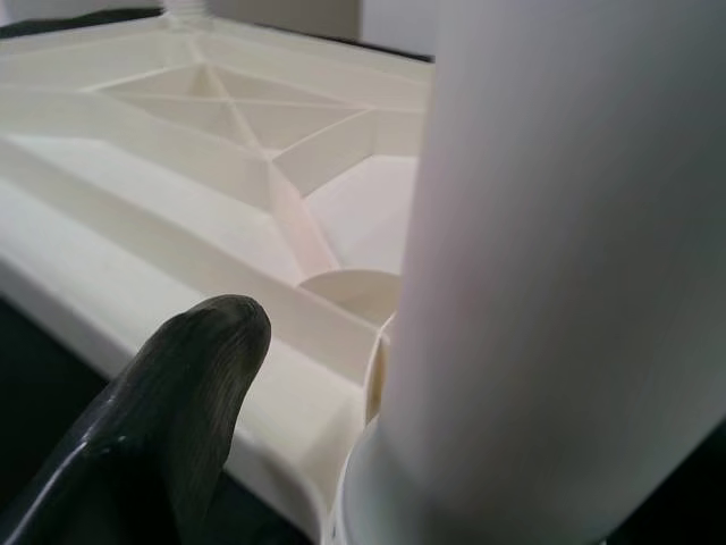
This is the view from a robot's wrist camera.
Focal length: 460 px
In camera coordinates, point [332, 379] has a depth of 13.2 cm.
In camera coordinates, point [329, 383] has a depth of 13.0 cm.
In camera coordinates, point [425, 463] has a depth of 6.6 cm.
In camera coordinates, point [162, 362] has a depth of 6.6 cm.
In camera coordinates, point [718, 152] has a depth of 4.5 cm.
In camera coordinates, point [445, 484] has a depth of 6.6 cm.
